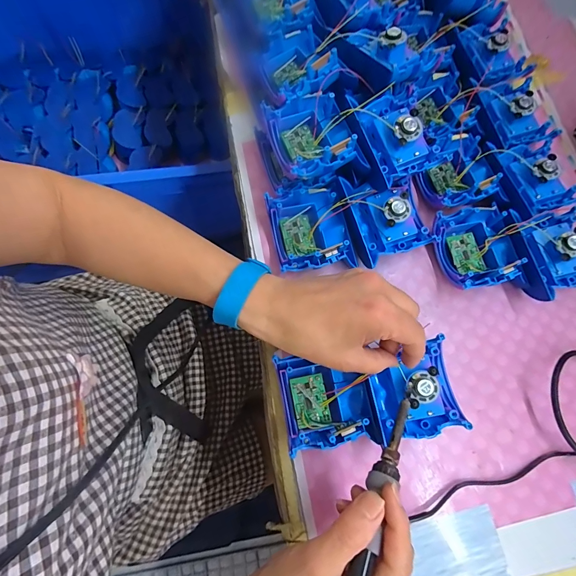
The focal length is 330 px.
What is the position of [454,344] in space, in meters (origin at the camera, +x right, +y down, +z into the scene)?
(0.168, 0.057, 0.339)

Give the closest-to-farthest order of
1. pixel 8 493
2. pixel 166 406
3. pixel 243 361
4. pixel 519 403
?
pixel 8 493 → pixel 519 403 → pixel 166 406 → pixel 243 361

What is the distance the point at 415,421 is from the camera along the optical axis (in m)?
0.299

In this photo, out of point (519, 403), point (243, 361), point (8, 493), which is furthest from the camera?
point (243, 361)

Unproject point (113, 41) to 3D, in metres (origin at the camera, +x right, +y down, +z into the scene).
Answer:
(-0.375, -0.529, 0.720)

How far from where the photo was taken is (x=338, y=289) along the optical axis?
232 millimetres

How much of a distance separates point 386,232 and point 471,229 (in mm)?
95

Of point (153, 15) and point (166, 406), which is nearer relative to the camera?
point (166, 406)

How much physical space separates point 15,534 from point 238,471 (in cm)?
35.9

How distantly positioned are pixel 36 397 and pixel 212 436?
0.321 metres

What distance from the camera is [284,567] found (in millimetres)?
213

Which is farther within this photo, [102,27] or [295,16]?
[102,27]

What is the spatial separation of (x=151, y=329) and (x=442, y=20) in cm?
51.9

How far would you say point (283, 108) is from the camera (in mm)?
324

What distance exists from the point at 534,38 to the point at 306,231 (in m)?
0.456

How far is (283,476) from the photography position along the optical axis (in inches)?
12.00

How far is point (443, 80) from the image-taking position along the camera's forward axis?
1.300 feet

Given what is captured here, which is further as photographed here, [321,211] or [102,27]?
[102,27]

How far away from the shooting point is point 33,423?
0.597 feet

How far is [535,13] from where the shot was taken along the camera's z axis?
483mm

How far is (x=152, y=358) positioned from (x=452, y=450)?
1.094ft

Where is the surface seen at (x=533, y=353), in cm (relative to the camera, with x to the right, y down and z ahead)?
(25.0, 6.7, 34.1)

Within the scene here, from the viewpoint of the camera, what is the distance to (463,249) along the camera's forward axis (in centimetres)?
34.7
